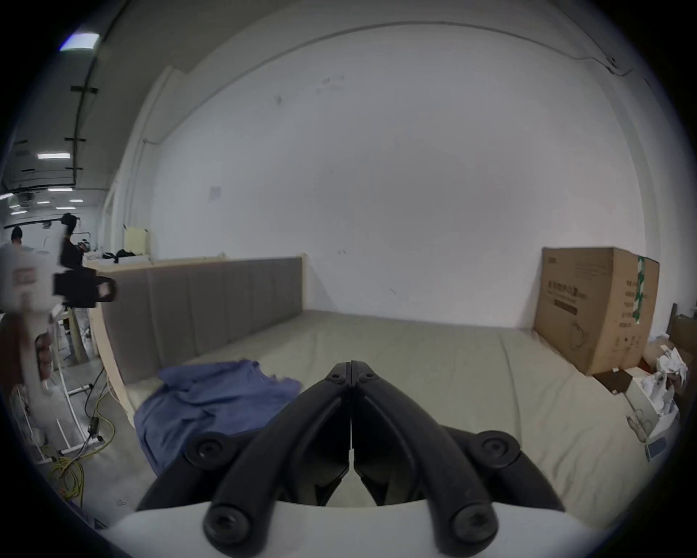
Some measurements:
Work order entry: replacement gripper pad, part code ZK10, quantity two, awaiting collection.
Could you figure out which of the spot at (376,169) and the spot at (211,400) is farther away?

spot at (376,169)

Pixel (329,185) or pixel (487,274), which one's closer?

pixel (487,274)

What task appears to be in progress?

Possibly handling or folding fabric

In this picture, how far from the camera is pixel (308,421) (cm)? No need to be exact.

6

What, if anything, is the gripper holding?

Nothing

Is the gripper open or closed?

Closed

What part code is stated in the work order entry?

ZK10

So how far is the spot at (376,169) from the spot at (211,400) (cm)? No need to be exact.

135

